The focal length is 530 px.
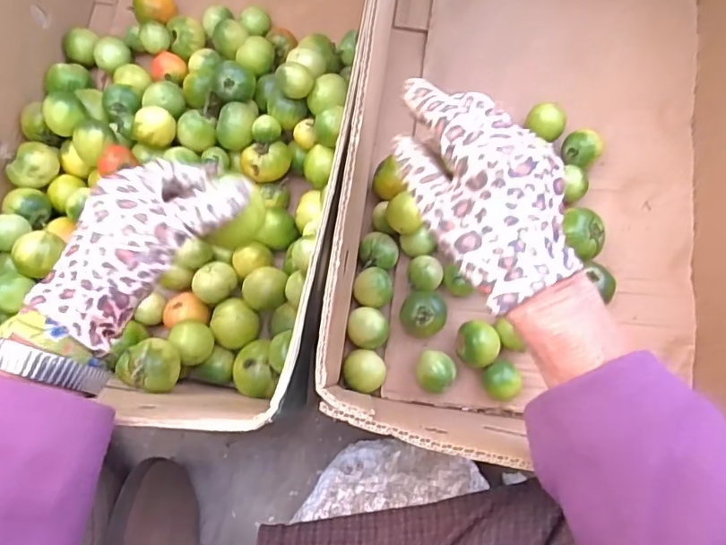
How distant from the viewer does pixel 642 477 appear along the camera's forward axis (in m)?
0.247

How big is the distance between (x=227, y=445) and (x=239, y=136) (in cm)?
29.9

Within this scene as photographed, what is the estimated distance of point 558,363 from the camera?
0.274 m

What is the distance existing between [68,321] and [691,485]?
31.3cm

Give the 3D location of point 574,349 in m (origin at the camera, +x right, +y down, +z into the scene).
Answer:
(0.108, 0.039, 0.270)

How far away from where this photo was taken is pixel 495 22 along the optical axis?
0.577 meters

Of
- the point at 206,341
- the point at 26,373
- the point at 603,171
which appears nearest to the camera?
the point at 26,373

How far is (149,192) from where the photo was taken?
0.322 meters

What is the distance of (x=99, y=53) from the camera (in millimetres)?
549

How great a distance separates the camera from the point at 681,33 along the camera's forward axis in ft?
1.888

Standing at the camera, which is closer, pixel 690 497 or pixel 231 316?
pixel 690 497

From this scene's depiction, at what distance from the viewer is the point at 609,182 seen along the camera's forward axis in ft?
1.820

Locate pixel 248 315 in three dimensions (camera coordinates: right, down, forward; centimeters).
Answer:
(-10.4, 3.9, 48.2)

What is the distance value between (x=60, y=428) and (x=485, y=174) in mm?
253

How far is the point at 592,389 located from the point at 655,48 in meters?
0.472

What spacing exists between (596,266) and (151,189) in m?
0.385

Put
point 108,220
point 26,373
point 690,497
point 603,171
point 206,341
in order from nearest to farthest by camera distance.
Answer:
point 690,497 → point 26,373 → point 108,220 → point 206,341 → point 603,171

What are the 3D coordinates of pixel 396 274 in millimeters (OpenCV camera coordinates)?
(34, 2, 529)

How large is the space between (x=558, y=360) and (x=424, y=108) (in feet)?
0.510

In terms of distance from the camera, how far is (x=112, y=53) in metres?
0.552

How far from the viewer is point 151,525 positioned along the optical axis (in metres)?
0.432

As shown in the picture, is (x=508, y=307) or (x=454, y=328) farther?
(x=454, y=328)
